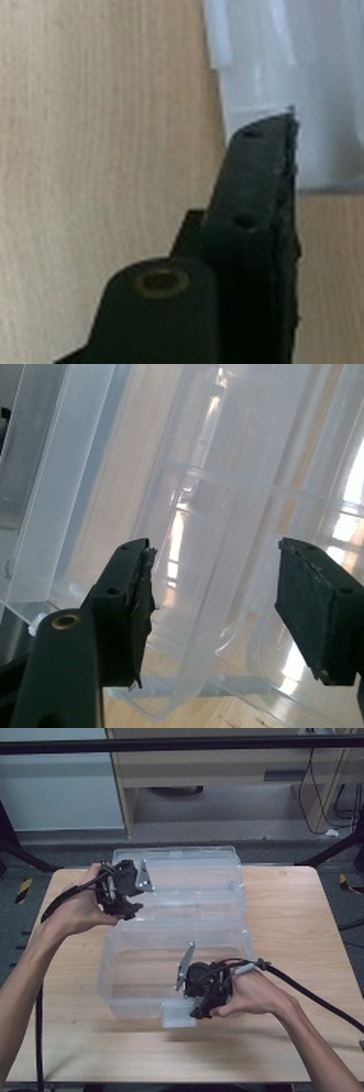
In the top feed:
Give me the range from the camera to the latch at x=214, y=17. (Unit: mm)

The depth is 127mm.

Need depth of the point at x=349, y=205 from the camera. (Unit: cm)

I'd estimate 17.3cm.

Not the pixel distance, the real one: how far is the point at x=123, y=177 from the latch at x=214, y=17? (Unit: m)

Around 0.071m, point to point.

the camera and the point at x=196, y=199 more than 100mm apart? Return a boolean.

True

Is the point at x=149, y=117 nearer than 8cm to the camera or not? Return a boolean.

False

